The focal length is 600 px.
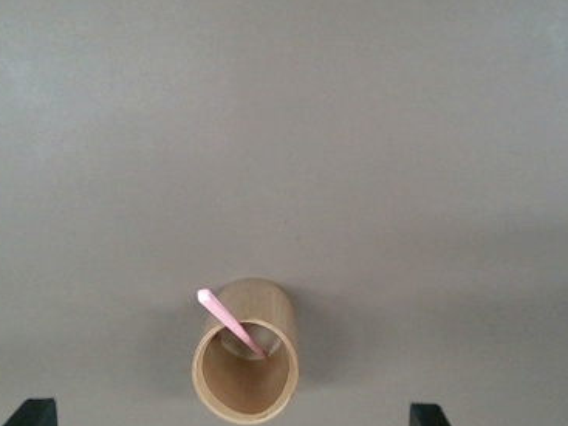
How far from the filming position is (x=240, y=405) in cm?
47.1

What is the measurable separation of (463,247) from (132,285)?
31.3cm

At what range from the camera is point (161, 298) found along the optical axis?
571 mm

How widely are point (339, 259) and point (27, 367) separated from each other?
1.057 ft

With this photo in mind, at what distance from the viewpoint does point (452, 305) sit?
56.8cm

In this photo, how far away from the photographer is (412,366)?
57.7 cm

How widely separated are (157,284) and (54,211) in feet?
0.386

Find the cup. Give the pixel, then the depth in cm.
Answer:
(246, 375), 52.8 cm

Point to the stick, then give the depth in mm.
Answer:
(232, 324), 429 mm

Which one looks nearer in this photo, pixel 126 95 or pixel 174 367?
pixel 126 95

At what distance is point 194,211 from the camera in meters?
0.558

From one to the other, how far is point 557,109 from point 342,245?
23.0 cm

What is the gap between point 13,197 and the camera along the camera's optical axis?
0.558 metres

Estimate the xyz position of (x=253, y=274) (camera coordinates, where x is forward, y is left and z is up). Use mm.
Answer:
(567, 30, -58)

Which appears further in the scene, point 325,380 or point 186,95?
point 325,380

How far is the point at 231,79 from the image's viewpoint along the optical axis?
538 millimetres

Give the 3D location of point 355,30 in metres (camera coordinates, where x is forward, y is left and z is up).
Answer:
(0.530, -0.063, 0.163)

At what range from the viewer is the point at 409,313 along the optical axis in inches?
22.43
